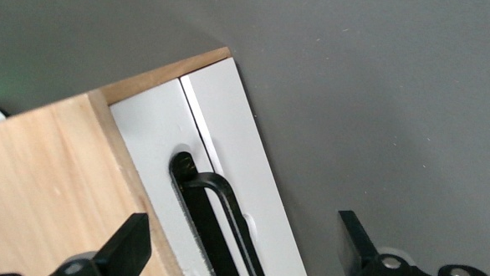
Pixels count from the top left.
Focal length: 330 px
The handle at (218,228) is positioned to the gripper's left.
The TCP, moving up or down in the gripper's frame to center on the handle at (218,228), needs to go 4.5 cm down.
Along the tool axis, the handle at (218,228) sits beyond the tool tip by 10.1 cm.
